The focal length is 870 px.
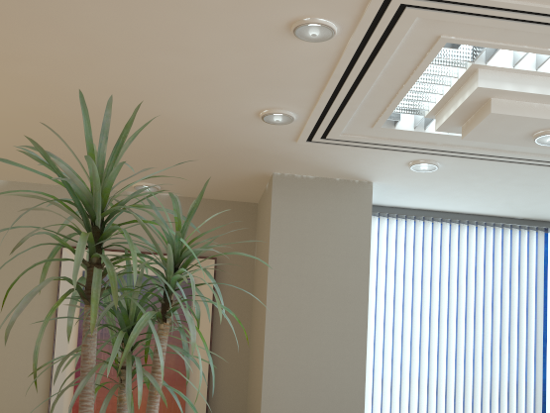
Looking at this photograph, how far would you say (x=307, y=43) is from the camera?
4.64 meters

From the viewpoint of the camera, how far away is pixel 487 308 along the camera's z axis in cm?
761

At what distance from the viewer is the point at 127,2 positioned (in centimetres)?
434

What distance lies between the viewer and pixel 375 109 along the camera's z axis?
547 cm

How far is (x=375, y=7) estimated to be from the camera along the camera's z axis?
13.8 ft

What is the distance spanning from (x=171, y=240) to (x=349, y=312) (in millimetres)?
4100

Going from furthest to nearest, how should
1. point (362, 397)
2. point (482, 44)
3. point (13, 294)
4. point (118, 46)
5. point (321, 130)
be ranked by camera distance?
point (13, 294)
point (362, 397)
point (321, 130)
point (118, 46)
point (482, 44)

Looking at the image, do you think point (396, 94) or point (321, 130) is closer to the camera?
point (396, 94)

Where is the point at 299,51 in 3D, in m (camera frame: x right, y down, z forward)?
(0.13, -0.80, 4.74)

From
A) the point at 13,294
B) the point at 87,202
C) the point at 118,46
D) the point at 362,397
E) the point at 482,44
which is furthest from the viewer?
the point at 13,294

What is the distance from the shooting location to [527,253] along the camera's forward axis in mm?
7845

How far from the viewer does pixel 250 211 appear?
770cm

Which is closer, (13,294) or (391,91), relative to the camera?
(391,91)

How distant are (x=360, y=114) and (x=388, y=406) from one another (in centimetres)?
288

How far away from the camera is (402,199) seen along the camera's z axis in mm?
7367

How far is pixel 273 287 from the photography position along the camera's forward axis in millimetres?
6612

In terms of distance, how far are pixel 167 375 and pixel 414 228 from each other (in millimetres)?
2513

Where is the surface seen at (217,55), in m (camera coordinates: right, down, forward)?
(-0.31, -0.80, 4.86)

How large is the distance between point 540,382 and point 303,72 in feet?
13.2

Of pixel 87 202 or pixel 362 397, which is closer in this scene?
pixel 87 202

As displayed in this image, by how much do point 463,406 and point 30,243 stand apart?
12.9 feet

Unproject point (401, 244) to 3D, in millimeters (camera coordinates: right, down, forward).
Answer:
(1111, 329, 7655)

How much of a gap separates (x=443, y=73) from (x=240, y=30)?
3.90 ft
